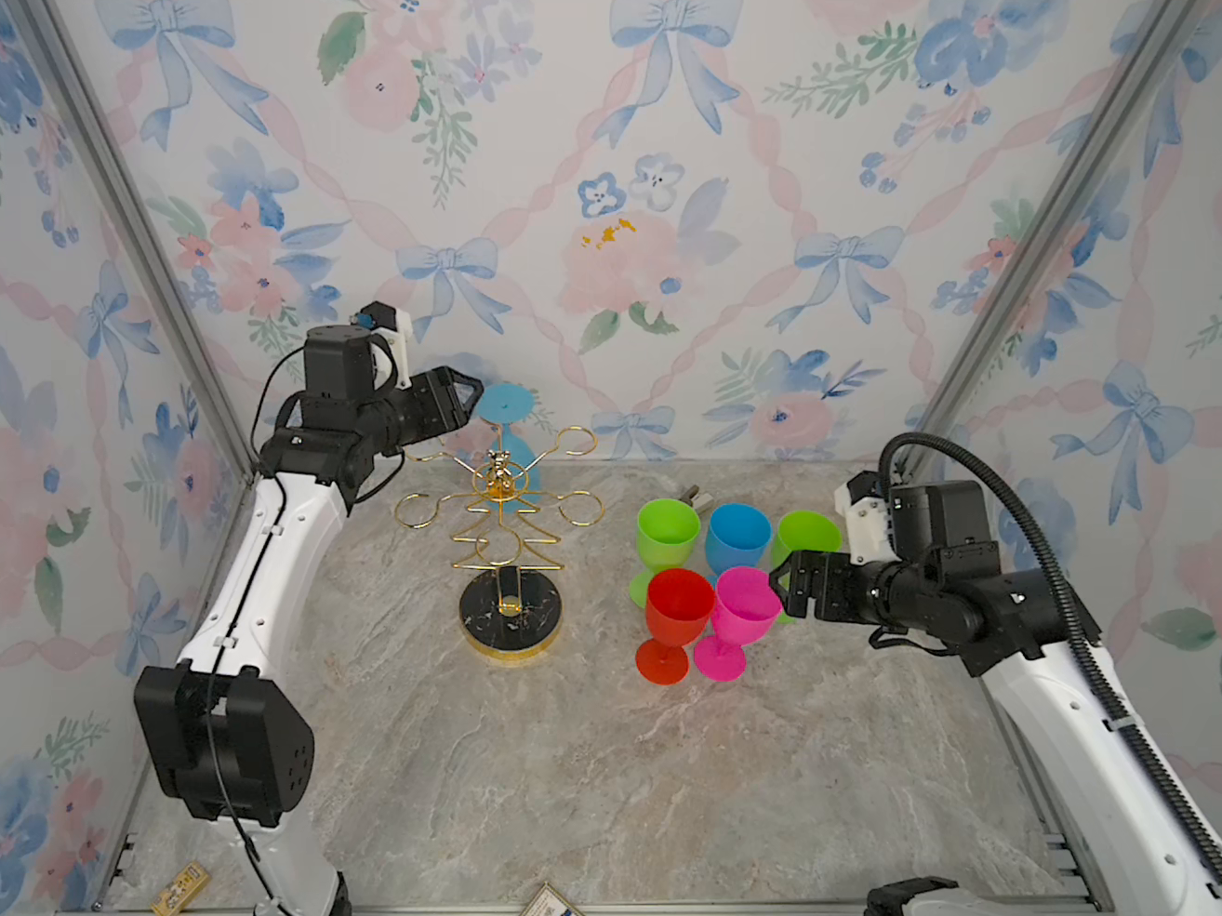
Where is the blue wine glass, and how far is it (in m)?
(737, 535), 0.930 m
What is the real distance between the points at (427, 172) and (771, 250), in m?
0.478
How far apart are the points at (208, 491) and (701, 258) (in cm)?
86.5
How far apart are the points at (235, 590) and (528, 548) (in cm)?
45.2
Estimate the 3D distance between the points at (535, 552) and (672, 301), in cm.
43.6
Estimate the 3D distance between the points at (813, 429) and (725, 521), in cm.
39.0
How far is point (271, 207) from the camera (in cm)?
91.6
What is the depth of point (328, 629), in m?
1.027
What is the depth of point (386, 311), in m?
0.723
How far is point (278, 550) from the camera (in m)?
0.531
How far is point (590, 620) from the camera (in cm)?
103.8
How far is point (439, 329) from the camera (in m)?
1.065
